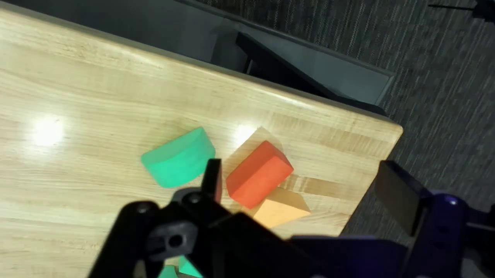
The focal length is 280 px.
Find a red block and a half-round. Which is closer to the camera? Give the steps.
Red block: pixel (260, 174), depth ≈ 33.4 cm
Half-round: pixel (178, 158), depth ≈ 30.2 cm
Depths: 30.2 < 33.4
Answer: half-round
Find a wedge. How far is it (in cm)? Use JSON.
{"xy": [280, 210], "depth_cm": 36.1}
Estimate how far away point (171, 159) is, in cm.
30.1
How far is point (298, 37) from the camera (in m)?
1.29
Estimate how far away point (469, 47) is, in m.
1.49
